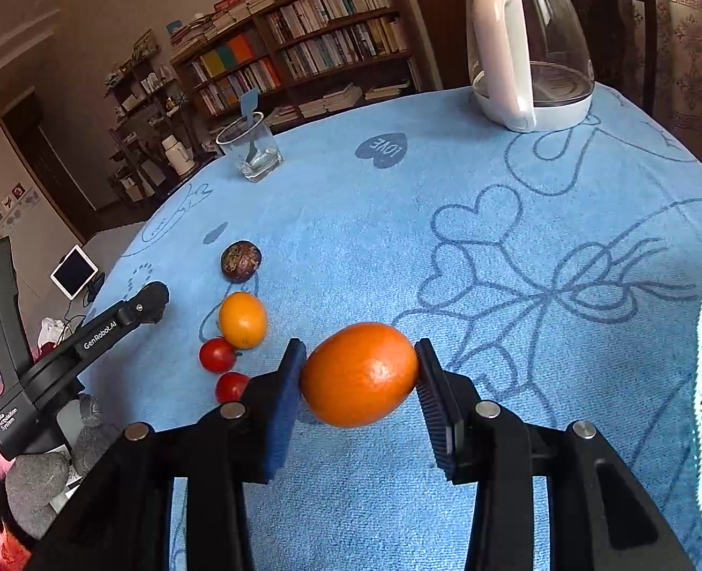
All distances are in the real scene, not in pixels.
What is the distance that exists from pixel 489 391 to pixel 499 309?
0.052 m

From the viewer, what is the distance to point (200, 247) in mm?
350

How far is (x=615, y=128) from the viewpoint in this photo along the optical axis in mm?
235

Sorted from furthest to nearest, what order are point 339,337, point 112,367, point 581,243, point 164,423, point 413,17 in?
point 413,17 > point 112,367 > point 164,423 > point 581,243 > point 339,337

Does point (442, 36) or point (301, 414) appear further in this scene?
point (442, 36)

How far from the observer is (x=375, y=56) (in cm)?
144.9

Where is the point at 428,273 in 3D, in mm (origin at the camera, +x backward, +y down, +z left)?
(-221, -8, -53)

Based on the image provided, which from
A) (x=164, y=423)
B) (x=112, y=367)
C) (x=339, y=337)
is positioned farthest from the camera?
(x=112, y=367)

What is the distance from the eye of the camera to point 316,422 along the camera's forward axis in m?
0.184

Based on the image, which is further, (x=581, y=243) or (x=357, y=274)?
(x=357, y=274)

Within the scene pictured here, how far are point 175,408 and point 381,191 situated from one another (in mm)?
261

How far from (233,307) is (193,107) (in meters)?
2.517

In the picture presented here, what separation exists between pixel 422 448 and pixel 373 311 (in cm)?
9.6

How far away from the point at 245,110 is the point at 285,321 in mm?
253

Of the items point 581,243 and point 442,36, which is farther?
point 442,36

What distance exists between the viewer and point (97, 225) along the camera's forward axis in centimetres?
363.3

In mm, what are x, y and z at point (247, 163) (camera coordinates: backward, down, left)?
(-404, -162, 140)

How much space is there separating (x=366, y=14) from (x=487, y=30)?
1576mm

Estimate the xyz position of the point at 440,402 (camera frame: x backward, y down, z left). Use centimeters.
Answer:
(-8.2, 3.2, -2.4)

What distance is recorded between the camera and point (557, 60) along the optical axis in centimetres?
22.2

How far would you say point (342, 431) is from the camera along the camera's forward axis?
0.575ft

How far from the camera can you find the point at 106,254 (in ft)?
4.837

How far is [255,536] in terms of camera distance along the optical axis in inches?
5.72
